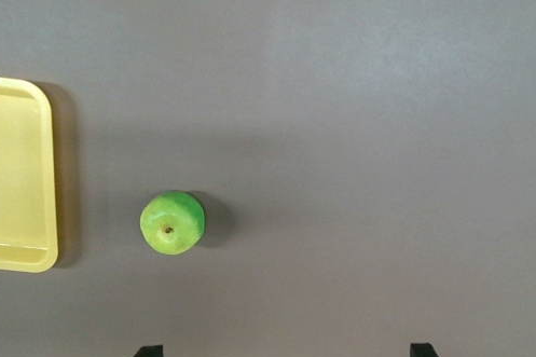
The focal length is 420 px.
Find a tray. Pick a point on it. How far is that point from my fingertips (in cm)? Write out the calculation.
Where the fingertips would meet: at (287, 352), depth ≈ 16.4 cm
Tray: at (12, 203), depth ≈ 58.6 cm
Forward = object depth - fingertip depth = 58.6 - 16.4 = 42.2 cm
Right of the fingertips ≈ -41.9 cm
Down from the fingertips ≈ -5.5 cm
Straight-line distance = √(forward² + right² + down²) = √(42.2² + (-41.9)² + (-5.5)²) = 59.7 cm
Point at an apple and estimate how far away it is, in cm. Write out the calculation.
Pixel: (173, 220)
Edges: (150, 245), (196, 199)
Span in pixels = √((196 - 150)² + (245 - 199)²) = 65 px
Physical span ≈ 8.1 cm
Depth = focal length · physical span / span in pixels = 420 · 8.1 / 65 = 52.3 cm
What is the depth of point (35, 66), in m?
0.540
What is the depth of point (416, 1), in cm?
51.6
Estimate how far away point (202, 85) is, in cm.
54.5
